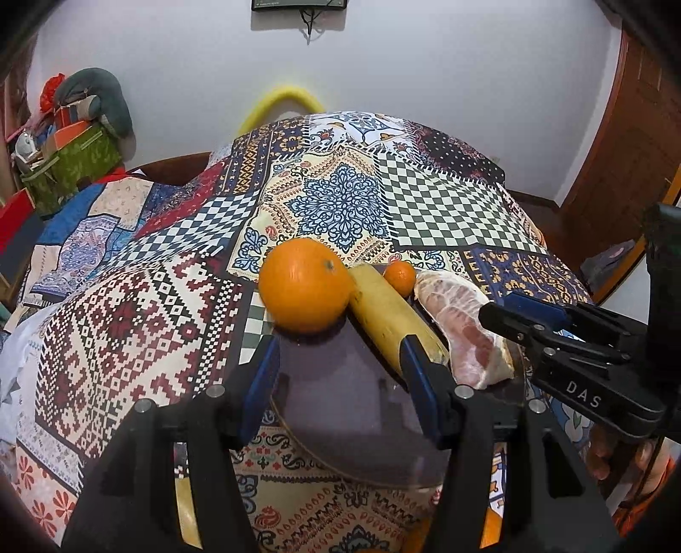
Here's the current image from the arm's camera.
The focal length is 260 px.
Q1. Guess how far the surface at (430, 93) is from the lens. Answer in cm. Leave out the unit.
A1. 103.3

Q2. Range to the banana at (392, 323) (cm)? Leave out the unit.
A2. 16.8

Q3. whats closer to the camera the surface at (455, 249) or the surface at (478, 107)
A3. surface at (455, 249)

